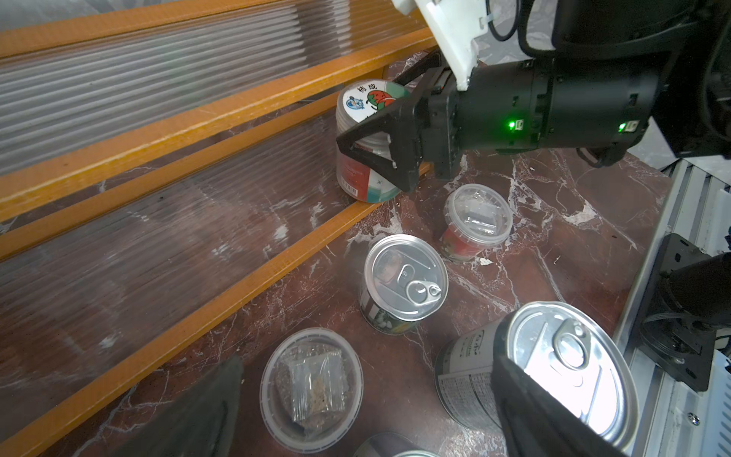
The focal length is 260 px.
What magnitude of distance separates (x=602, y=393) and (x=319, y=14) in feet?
1.147

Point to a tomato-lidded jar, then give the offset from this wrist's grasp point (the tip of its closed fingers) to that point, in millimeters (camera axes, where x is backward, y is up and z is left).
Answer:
[355, 111], offset (-132, 147, 8)

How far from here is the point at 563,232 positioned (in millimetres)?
354

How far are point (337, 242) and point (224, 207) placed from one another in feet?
0.457

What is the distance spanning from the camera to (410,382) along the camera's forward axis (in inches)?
9.49

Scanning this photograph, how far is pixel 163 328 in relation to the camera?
23.3 cm

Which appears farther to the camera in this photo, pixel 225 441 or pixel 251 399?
pixel 251 399

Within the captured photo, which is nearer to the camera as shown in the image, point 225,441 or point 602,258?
point 225,441

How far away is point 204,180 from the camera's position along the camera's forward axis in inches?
12.47

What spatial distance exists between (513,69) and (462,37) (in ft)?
0.135

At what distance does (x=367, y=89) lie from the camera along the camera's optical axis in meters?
0.243

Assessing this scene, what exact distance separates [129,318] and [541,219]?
49.1cm

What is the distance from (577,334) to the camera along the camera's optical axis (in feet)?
0.529

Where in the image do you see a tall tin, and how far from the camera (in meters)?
[553,355], 0.154 meters

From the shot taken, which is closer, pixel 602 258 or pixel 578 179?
pixel 602 258

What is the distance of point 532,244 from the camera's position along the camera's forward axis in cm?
33.8

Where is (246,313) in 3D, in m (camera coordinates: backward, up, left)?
(-0.251, -0.079, 0.115)

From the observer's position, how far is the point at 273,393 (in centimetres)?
17.1

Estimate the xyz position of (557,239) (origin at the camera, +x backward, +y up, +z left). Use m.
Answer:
(-0.347, -0.016, -0.262)
